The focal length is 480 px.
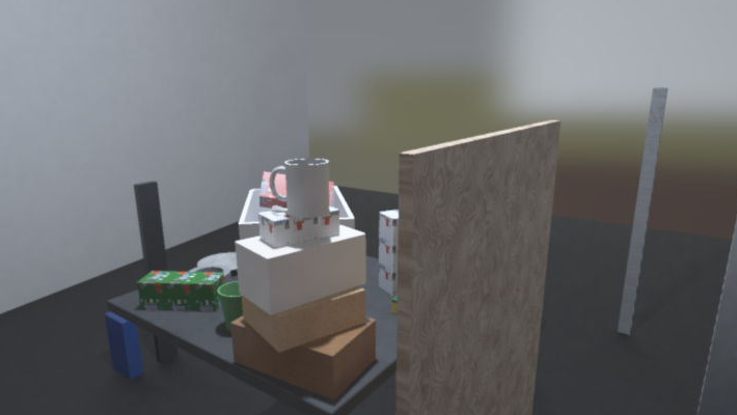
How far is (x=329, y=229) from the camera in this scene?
0.847 m

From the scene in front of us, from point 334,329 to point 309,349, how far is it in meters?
0.066

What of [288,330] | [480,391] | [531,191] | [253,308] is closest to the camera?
[288,330]

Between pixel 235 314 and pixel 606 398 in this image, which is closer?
pixel 235 314

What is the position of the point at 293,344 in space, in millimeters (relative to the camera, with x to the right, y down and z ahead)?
(-128, 233, 794)

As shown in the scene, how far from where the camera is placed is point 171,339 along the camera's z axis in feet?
3.324

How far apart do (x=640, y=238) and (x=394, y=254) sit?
1957mm

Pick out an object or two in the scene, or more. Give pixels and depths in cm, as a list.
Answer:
- box [296,227]: 80.6 cm
- mug [304,187]: 78.4 cm

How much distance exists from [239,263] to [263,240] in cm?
5.8

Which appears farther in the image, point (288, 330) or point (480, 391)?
point (480, 391)

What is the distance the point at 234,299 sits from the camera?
38.51 inches

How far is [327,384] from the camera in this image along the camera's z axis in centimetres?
79.1

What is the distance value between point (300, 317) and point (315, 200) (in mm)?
199

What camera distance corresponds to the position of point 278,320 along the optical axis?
76.7 cm

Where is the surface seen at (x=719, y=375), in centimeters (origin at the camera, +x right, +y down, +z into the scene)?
(131.1, 62.9, 183.2)

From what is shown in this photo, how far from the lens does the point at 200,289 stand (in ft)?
3.588

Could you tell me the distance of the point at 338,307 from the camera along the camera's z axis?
0.839 metres

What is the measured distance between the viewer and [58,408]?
6.643 ft
